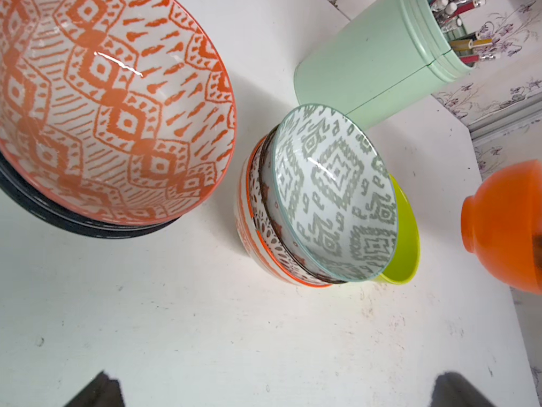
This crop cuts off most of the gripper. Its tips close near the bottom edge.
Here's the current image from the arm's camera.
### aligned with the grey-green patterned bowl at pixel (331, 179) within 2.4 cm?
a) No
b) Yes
a

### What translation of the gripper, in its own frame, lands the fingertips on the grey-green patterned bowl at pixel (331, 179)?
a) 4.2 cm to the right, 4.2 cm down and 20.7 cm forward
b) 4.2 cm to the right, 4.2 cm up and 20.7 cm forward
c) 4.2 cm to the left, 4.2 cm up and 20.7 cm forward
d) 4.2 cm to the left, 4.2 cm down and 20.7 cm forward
a

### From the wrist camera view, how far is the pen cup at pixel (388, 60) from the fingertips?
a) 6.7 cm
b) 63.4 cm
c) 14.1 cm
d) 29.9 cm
d

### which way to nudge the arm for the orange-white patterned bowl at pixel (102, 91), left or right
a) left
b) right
a

